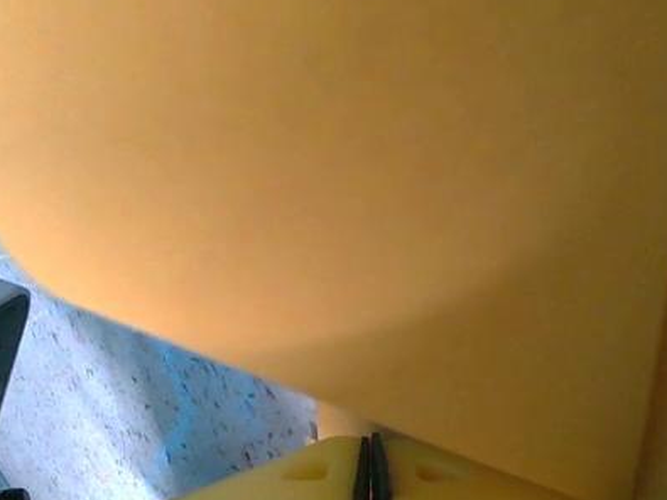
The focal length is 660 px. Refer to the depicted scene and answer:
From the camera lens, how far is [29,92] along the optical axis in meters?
0.159

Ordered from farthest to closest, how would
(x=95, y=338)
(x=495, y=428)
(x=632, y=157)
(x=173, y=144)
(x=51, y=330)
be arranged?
(x=51, y=330) → (x=95, y=338) → (x=173, y=144) → (x=495, y=428) → (x=632, y=157)

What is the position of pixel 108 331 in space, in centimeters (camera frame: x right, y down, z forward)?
(-5.8, 2.1, 17.5)

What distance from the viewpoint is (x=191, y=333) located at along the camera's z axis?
0.134 meters

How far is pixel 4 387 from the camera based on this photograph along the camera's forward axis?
4.42 inches

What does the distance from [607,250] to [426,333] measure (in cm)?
2.7

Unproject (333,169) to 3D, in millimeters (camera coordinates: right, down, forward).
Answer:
(0, -10, 83)

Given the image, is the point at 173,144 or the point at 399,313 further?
the point at 173,144

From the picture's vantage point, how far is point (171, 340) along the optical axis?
144 millimetres

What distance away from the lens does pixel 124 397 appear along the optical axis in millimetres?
184

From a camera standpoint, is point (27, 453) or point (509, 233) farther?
point (27, 453)

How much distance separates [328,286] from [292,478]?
0.087 feet

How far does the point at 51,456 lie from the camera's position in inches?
11.68

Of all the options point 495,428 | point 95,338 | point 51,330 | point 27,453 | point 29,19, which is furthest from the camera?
point 27,453

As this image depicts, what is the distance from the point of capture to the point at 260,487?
0.075 m

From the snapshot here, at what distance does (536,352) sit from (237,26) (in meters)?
0.057

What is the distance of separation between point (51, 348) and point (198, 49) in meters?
0.166

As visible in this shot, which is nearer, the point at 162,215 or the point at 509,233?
the point at 509,233

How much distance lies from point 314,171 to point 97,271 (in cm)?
9.7

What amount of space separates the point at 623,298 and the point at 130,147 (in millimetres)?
96

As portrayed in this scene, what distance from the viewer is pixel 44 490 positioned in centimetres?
34.3

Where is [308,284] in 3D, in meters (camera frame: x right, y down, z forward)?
(-0.004, 0.005, 0.096)

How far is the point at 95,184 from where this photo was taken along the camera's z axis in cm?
14.6
